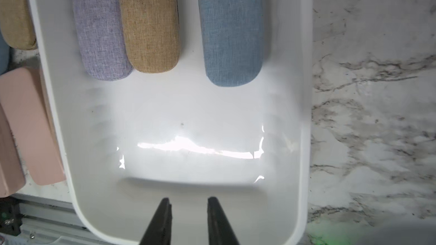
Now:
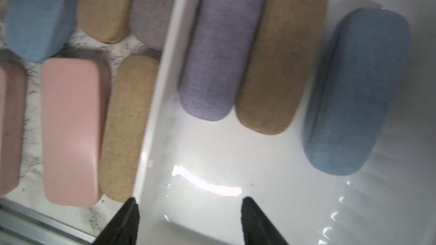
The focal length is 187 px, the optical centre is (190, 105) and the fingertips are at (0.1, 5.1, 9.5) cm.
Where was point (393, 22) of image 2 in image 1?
out of view
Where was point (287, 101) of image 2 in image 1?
[159, 34]
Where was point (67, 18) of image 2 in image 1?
out of view
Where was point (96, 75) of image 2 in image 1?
[30, 76]
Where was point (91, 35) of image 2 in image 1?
[19, 48]
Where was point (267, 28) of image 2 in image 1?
out of view
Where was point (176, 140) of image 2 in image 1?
[109, 107]
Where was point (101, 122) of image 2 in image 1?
[45, 111]
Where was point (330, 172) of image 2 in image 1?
[229, 84]
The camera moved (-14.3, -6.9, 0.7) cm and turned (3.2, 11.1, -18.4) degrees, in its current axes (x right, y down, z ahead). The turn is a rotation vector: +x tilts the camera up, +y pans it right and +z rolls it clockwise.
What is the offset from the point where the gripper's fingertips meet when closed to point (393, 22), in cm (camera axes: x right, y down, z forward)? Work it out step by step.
Same point in image 1: out of view, so can't triangulate
Estimated depth ≈ 17.7 cm
Right of the camera ≈ 19.2 cm
Down from the camera ≈ -7.3 cm
From the fingertips = (right, down, depth) - fingertips = (19.2, -7.3, 17.7) - (0.1, 5.1, 9.5) = (19.1, -12.4, 8.2) cm
Between the fingers? no
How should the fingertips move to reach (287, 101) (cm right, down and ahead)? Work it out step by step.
Same point in image 1: (159, 34)
Lens distortion: small
With the camera's turn undone = (159, 34) rotated by (-3.2, -11.1, 18.4) degrees = (145, 31)
Parallax in x = 145 - 287 = -142 px
Pixels from centre = 145 - 190 = -45 px
Depth = (focal length * move right - pixels from centre * move ahead) / parallax = (187 * (-14.3) - (-45) * 0.7) / (-142) = (-2674.1 - (-31.5)) / (-142) = -2642.6 / (-142) = 18.6 cm
Right of the camera = (x - centre x) * depth / focal length = (287 - 190) * 18.6 / 187 = 9.6 cm
Down from the camera = (y - centre y) * depth / focal length = (101 - 105) * 18.6 / 187 = -0.4 cm
From the fingertips = (right, down, depth) - fingertips = (9.6, -0.4, 18.6) - (0.1, 5.1, 9.5) = (9.5, -5.5, 9.1) cm
Between the fingers? no
